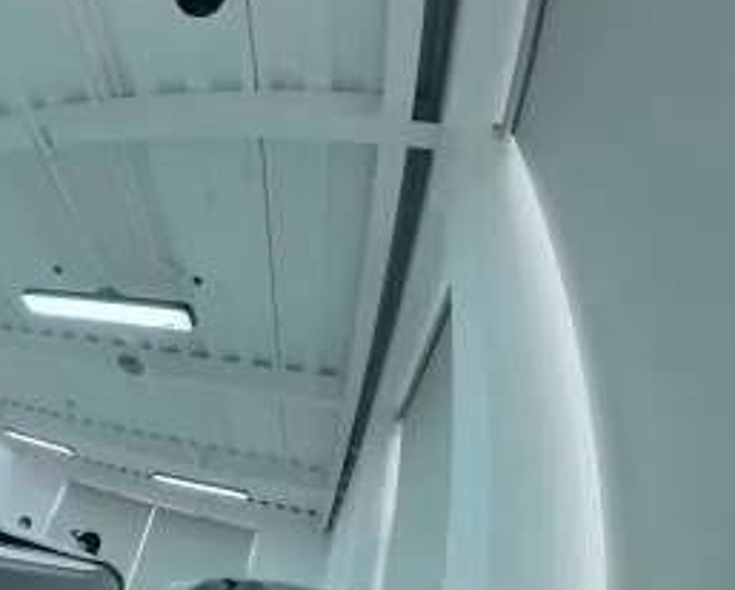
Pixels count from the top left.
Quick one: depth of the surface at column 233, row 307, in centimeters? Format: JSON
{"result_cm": 250.8}
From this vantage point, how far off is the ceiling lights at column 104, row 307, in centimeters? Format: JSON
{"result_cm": 207.7}
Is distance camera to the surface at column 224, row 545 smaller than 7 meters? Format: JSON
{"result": true}
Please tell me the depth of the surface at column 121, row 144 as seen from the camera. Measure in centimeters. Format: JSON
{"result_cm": 173.1}
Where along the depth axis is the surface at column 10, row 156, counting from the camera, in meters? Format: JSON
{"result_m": 1.700}
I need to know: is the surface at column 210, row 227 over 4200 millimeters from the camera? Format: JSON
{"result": false}
